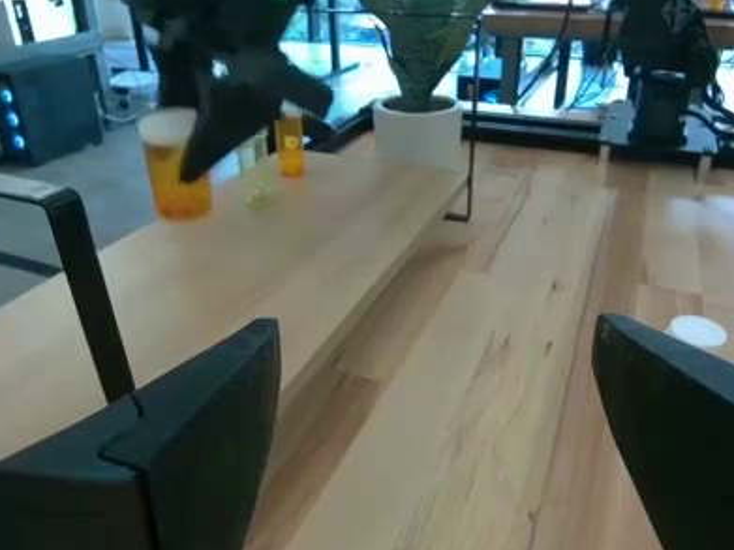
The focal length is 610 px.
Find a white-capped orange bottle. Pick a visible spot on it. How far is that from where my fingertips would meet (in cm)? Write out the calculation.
Where the fingertips would meet: at (438, 344), depth ≈ 11.0 cm
White-capped orange bottle: at (175, 164), depth ≈ 39.6 cm
Forward = object depth - fingertip depth = 39.6 - 11.0 = 28.6 cm
Right of the fingertips ≈ -14.4 cm
Down from the fingertips ≈ -6.8 cm
Straight-line distance = sqrt(forward^2 + right^2 + down^2) = sqrt(28.6^2 + (-14.4)^2 + (-6.8)^2) = 32.7 cm
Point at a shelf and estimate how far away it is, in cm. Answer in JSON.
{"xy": [282, 278], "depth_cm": 38.7}
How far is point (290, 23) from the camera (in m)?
0.384
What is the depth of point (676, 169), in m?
0.672
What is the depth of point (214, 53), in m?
0.377
